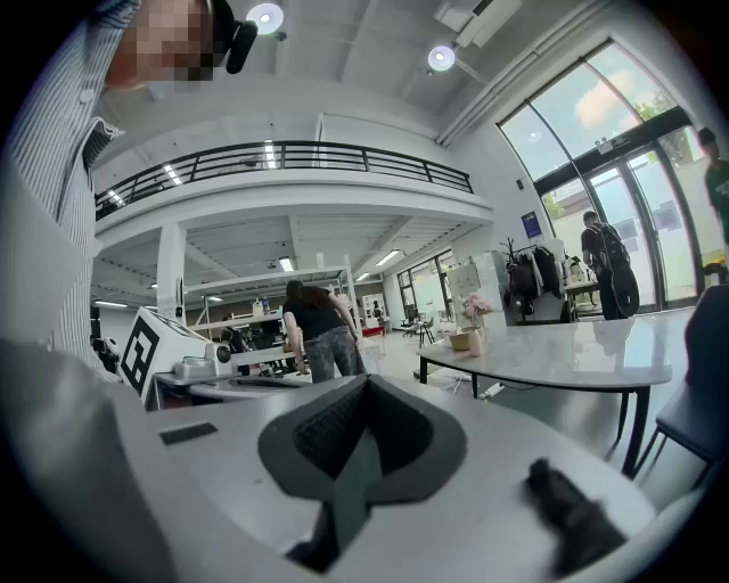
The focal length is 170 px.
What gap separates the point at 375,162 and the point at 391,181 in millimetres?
812

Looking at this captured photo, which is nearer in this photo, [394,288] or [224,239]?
[224,239]

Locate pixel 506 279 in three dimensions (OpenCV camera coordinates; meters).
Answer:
(2.929, -0.228, 3.022)

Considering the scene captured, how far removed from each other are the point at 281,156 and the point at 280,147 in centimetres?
31.5

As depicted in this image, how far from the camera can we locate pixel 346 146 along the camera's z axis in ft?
8.014

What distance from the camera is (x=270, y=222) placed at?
2511 millimetres

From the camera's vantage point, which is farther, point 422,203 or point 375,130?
point 375,130

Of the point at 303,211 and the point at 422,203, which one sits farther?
the point at 422,203

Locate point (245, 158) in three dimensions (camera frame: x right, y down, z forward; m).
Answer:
(-1.876, -2.045, 1.948)

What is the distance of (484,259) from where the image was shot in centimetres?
316.6

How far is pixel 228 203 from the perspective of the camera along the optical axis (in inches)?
63.11

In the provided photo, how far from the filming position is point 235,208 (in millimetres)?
1627

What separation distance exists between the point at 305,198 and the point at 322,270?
0.932 m

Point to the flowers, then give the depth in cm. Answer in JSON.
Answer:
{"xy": [475, 306], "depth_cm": 67.4}

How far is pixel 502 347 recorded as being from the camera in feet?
2.335

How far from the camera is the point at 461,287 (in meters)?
3.823

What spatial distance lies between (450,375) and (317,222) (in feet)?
10.313

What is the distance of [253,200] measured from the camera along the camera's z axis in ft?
5.585
